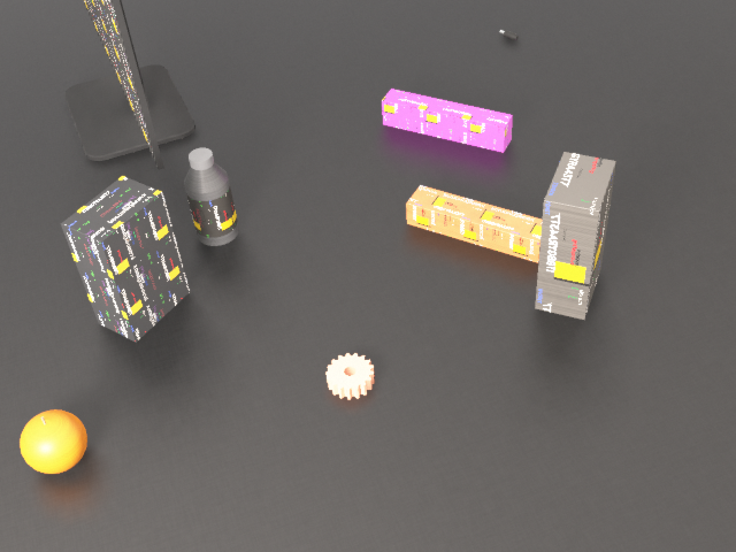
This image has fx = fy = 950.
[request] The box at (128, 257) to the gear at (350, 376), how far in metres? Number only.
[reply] 0.29
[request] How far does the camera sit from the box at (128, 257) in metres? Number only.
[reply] 1.09
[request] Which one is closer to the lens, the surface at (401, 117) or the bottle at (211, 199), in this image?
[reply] bottle at (211, 199)
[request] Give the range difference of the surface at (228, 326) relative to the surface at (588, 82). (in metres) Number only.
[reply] -0.33
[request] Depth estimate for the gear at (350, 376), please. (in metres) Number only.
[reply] 1.07
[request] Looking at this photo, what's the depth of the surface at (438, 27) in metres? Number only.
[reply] 1.65
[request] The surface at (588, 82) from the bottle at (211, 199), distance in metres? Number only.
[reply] 0.65
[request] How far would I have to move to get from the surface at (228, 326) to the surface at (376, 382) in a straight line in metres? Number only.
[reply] 0.21
